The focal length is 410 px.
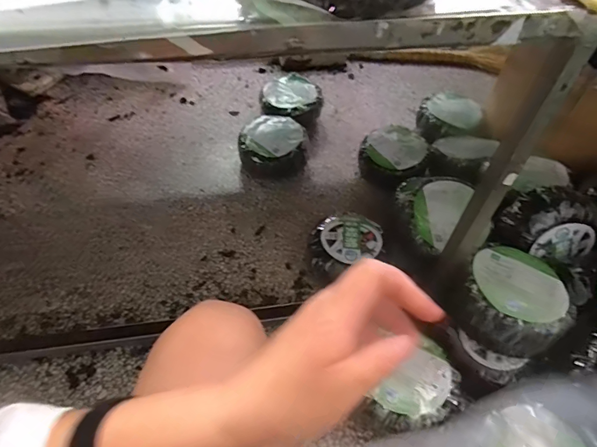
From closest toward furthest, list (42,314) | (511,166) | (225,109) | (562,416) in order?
1. (511,166)
2. (562,416)
3. (42,314)
4. (225,109)

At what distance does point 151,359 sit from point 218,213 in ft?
2.288

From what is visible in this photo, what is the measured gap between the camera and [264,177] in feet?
3.728

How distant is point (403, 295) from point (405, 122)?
1185mm

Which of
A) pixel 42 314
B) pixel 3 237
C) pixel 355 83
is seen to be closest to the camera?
pixel 42 314

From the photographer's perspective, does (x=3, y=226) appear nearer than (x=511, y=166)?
No

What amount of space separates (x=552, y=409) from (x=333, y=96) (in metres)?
1.080

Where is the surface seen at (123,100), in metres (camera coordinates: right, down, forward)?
(-0.570, -0.403, 1.330)

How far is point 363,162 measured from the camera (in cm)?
109.9

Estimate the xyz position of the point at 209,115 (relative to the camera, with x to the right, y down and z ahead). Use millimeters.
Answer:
(-290, -353, 1326)

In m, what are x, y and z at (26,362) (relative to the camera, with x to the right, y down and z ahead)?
(-0.524, 0.268, 0.784)

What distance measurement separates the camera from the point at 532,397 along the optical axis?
677 mm

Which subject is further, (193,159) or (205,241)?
(193,159)

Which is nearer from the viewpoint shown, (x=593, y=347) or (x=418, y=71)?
(x=593, y=347)

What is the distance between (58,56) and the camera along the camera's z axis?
0.331 meters

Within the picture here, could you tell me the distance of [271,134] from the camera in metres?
1.112

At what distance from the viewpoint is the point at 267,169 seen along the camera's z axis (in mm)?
1104

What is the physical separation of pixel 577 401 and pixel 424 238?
36.4 cm

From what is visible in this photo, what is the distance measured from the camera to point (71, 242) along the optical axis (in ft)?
3.247

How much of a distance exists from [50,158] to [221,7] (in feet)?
3.310

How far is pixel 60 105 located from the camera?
4.386 ft

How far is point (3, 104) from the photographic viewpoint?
1.314 meters

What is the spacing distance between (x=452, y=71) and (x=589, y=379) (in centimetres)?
116.0
